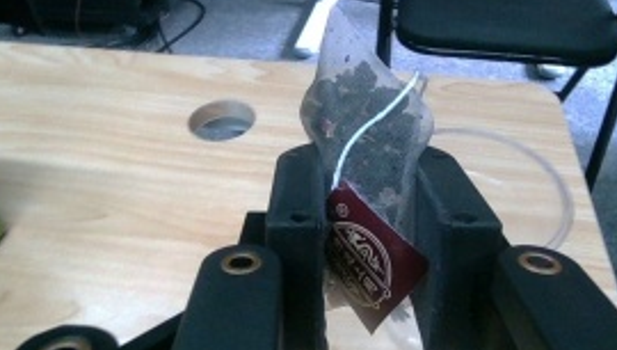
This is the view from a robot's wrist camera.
Measured from the camera, the farther of the tea bag near (x=364, y=124) and pixel (x=131, y=30) is pixel (x=131, y=30).
In camera coordinates, pixel (x=311, y=179) has a depth of 3.5 in.
Pixel (x=193, y=65) sits 16.9 in from the camera.
From the viewpoint of this photo, pixel (x=577, y=40) is 30.3 in away.
The scene depth at pixel (x=71, y=200) is 12.5 in.
In camera coordinates, pixel (x=257, y=122) has a depth of 14.5 in.
